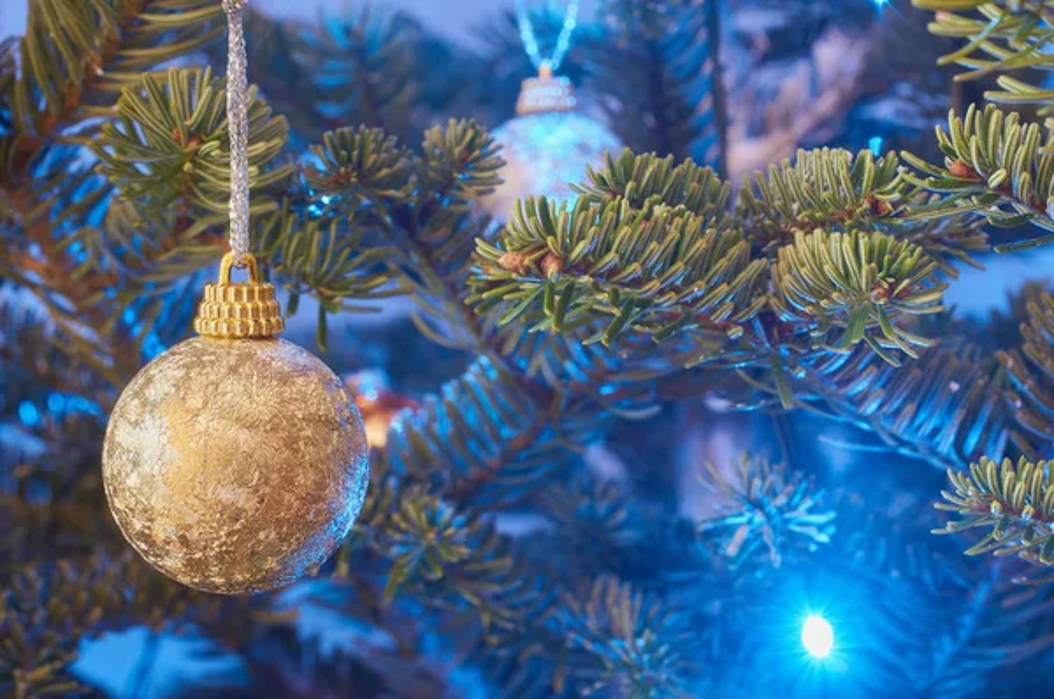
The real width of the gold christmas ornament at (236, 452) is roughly 60mm.
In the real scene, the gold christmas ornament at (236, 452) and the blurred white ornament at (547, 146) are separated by 173mm, point to point.
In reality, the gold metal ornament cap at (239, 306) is 20mm wide.
